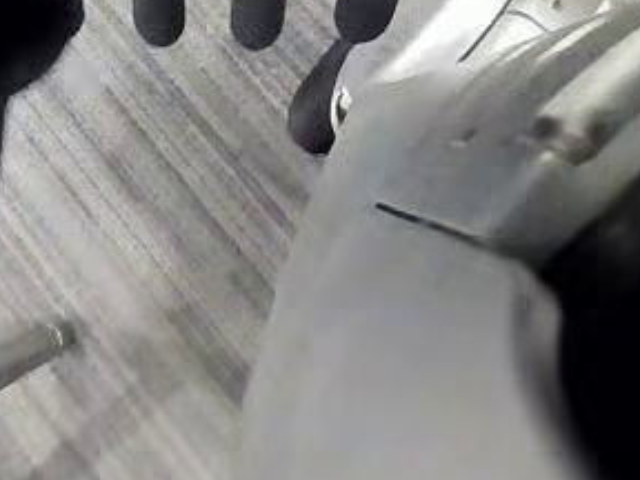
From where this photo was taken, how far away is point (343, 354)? I'd say 6.1in.
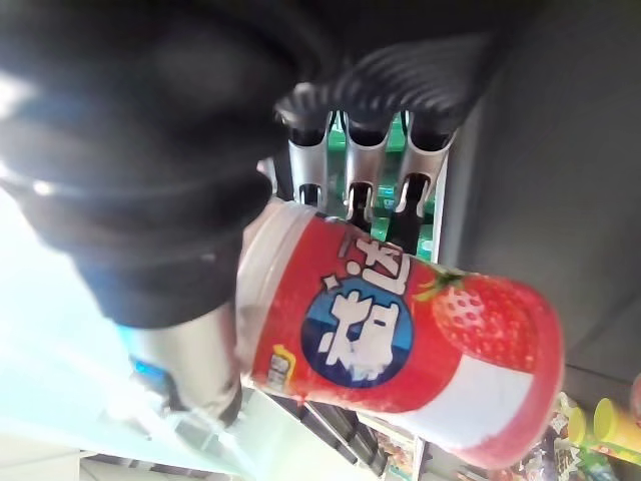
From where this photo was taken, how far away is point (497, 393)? I'd say 3.5in.
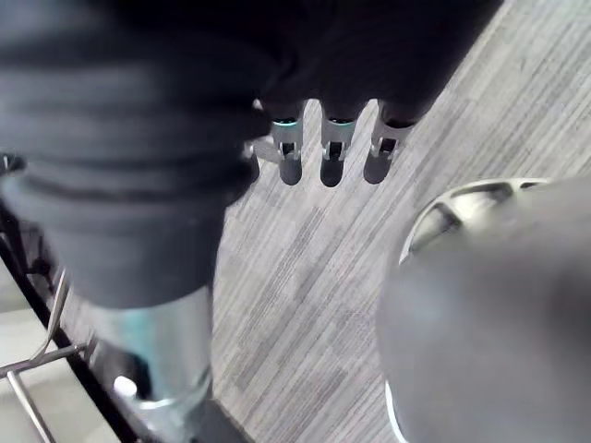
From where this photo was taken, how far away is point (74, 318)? I'd say 37.7in.
